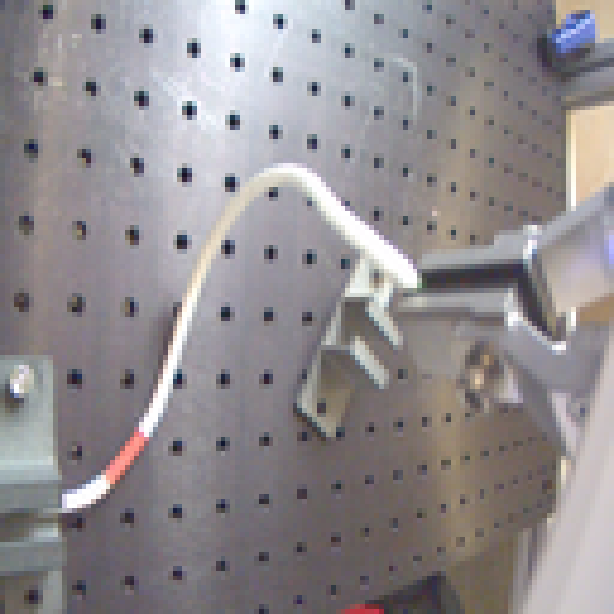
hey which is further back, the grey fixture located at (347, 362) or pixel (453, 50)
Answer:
Pixel (453, 50) lies farther out.
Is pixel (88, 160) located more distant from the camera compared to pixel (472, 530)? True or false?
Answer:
False.
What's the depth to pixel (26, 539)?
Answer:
17.6 cm from the camera.
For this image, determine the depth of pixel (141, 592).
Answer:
22.1 cm, roughly.
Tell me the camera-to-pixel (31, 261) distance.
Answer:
Close to 19.2 cm.
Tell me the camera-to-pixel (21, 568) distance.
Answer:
Depth: 16.9 cm.
